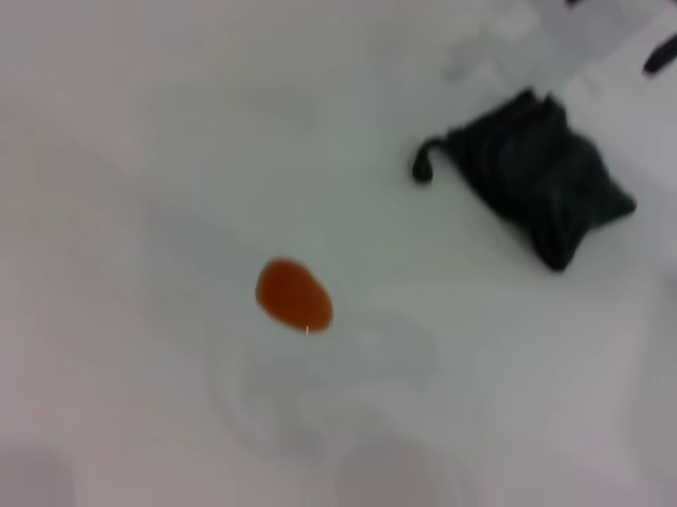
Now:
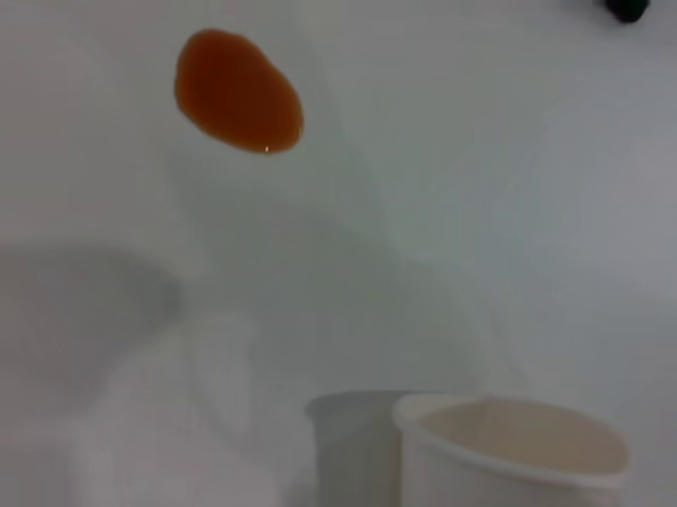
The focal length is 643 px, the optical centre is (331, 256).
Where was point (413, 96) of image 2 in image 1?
[407, 295]
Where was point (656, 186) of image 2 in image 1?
[582, 374]
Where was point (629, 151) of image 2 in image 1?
[562, 347]
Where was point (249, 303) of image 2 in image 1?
[287, 422]
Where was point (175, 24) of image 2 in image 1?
[259, 240]
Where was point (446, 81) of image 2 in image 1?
[431, 288]
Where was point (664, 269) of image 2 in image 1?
[589, 436]
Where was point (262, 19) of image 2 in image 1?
[313, 241]
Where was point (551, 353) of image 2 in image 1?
[501, 487]
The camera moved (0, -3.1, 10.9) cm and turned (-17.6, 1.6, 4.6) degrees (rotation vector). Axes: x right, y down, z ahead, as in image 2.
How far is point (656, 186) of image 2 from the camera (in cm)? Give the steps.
Match in image 1: (582, 374)
Lens distortion: small
Corrected for the turn = (582, 374) rotated by (17.6, -1.6, -4.6) degrees = (561, 155)
Disparity in x = 561 − 656 = -95 px
Pixels from centre = 561 − 331 = 230 px
Depth = (focal length × move right − pixels from centre × move ahead) / disparity = (643 × 0 − 230 × 10.9) / (-95) = (0 − 2507) / (-95) = -2507 / (-95) = 26.4 cm
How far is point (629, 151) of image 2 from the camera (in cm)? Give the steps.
Match in image 1: (562, 347)
Lens distortion: small
Corrected for the turn = (562, 347) rotated by (17.6, -1.6, -4.6) degrees = (542, 130)
Disparity in x = 542 − 629 = -87 px
Pixels from centre = 542 − 331 = 211 px
Depth = (focal length × move right − pixels from centre × move ahead) / disparity = (643 × 0 − 211 × 10.9) / (-87) = (0 − 2299.9) / (-87) = -2299.9 / (-87) = 26.4 cm
